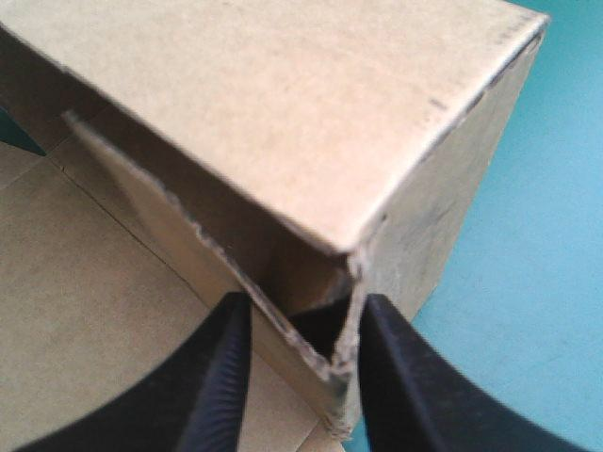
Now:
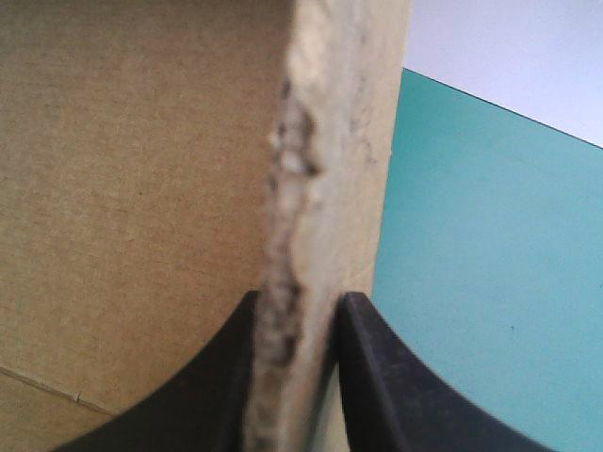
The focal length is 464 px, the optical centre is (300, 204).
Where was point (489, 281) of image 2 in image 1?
out of view
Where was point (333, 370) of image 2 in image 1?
moved
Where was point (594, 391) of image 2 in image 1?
out of view
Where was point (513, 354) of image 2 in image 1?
out of view
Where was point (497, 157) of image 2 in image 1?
out of view
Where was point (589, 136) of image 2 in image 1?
out of view
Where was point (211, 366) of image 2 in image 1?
on the gripper
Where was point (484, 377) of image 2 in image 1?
out of view
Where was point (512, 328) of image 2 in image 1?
out of view
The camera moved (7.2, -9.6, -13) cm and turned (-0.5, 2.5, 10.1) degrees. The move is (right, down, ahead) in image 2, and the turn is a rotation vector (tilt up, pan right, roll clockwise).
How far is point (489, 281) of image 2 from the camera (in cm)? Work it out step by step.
Match in image 1: out of view, so can't triangulate
Estimated depth ≈ 41.6 cm
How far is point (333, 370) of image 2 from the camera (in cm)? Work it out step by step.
Match in image 1: it moved, so can't triangulate
Estimated depth ≈ 12.2 cm
